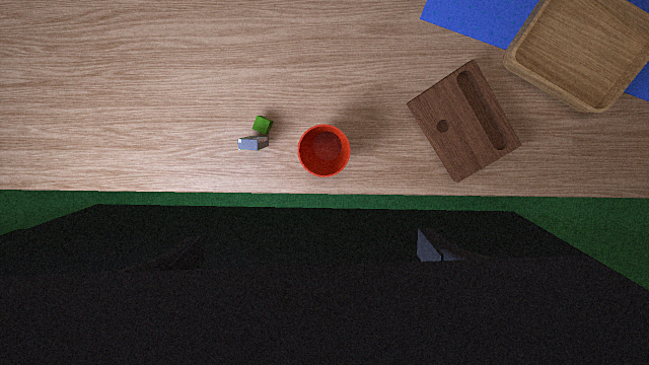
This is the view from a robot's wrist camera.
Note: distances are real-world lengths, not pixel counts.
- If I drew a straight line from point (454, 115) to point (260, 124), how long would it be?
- 34.7 centimeters.
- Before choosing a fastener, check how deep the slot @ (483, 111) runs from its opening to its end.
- 1.7 centimeters.
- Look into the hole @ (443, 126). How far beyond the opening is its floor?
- 1.1 centimeters.
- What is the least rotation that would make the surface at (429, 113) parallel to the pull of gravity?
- 90 deg.
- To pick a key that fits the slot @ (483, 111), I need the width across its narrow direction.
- 2.7 centimeters.
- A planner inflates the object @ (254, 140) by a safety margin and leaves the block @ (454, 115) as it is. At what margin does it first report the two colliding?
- 26.7 centimeters.
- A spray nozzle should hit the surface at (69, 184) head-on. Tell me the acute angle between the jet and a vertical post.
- 1 deg.
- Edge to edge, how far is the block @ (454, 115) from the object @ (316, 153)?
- 12.7 centimeters.
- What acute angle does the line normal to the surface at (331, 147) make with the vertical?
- 0 deg.
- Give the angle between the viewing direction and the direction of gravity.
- 15 deg.
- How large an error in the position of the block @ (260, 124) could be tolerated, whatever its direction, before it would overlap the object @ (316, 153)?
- 7.9 centimeters.
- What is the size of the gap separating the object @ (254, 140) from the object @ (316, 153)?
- 7.4 centimeters.
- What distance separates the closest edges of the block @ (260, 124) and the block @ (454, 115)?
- 25.1 centimeters.
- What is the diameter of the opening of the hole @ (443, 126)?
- 2.2 centimeters.
